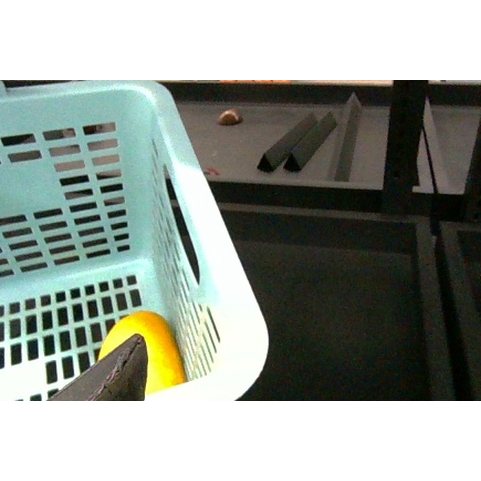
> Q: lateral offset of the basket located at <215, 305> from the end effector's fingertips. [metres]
0.050 m to the left.
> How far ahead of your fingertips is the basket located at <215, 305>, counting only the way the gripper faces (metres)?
0.121 m.
